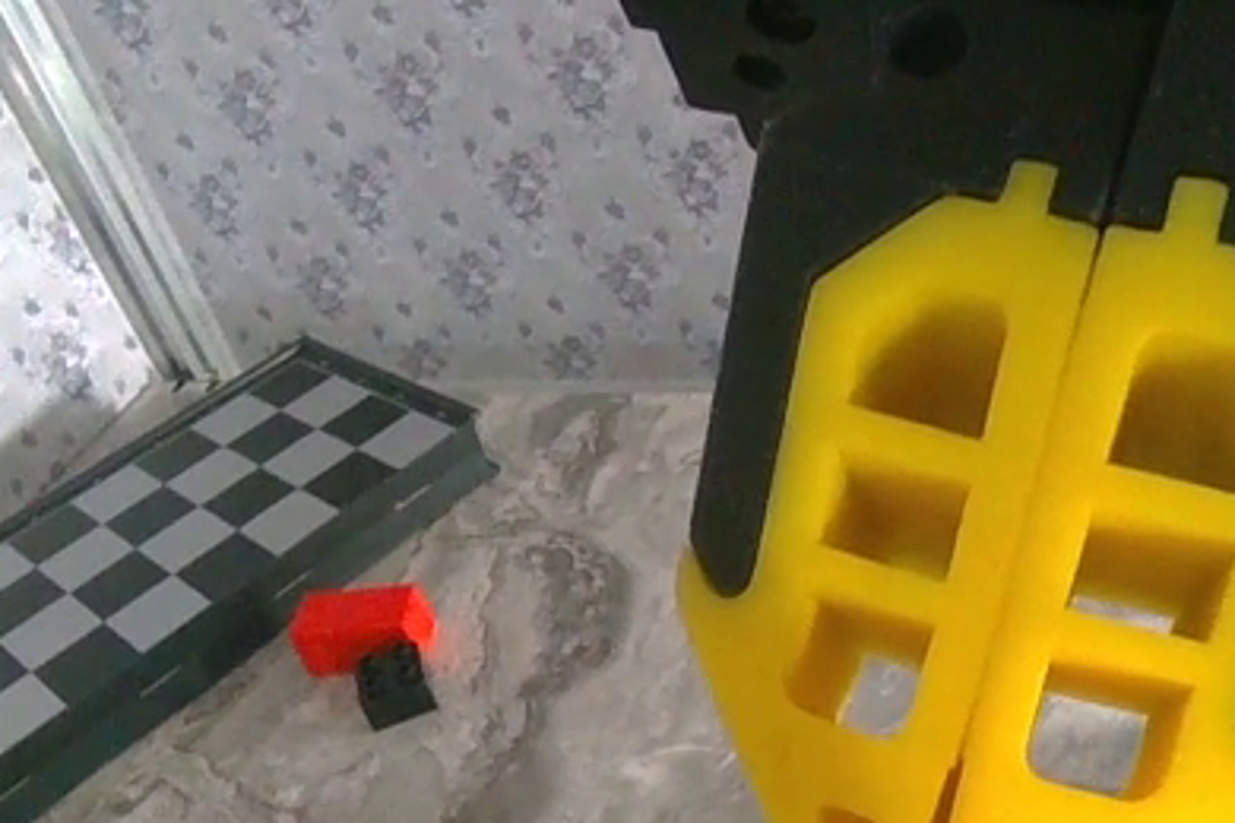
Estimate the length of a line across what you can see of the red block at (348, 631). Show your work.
True size ~ 6.6 cm
Endpoints: (293, 636), (432, 624)
Size in the image = sqrt((432 - 293)**2 + (636 - 624)**2) = 140 px
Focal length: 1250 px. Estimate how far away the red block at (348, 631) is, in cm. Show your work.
Depth = focal length * true size / size in the image = 1250 * 6.6 / 140 = 58.9 cm
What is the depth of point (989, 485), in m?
0.091
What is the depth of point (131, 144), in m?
0.831
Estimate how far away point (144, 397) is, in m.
0.903
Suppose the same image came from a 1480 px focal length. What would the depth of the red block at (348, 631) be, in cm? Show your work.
Depth = focal length * true size / size in the image = 1480 * 6.6 / 140 = 69.8 cm
